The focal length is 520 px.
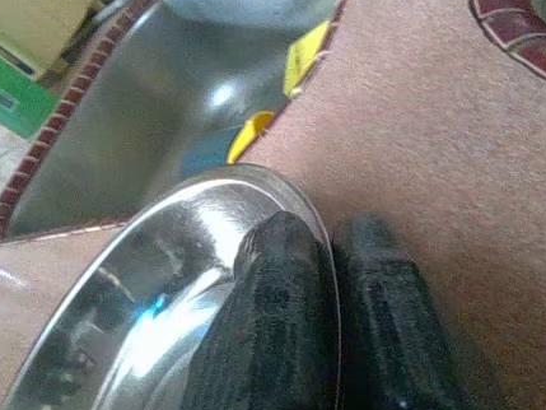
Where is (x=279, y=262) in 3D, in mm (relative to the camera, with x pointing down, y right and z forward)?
(9, 1, 76)

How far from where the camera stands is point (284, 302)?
0.068 m

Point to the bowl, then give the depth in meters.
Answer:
(107, 353), 0.193 meters

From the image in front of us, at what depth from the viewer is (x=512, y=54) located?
5.30 inches

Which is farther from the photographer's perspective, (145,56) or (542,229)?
(145,56)

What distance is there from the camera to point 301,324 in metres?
0.066

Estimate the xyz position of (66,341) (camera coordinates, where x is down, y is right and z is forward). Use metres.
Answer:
(0.051, -0.077, 0.194)

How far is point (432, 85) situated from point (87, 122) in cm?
47.8

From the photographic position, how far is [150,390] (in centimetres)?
18.2

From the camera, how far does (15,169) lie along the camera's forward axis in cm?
52.0

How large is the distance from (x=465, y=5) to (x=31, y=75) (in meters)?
0.568

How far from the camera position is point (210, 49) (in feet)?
1.931

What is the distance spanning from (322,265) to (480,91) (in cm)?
7.8

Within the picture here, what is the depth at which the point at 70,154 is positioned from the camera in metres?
0.539

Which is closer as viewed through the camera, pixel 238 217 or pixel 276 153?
pixel 238 217

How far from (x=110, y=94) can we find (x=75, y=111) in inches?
1.74

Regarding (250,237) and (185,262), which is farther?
(185,262)

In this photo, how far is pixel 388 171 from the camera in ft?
0.462
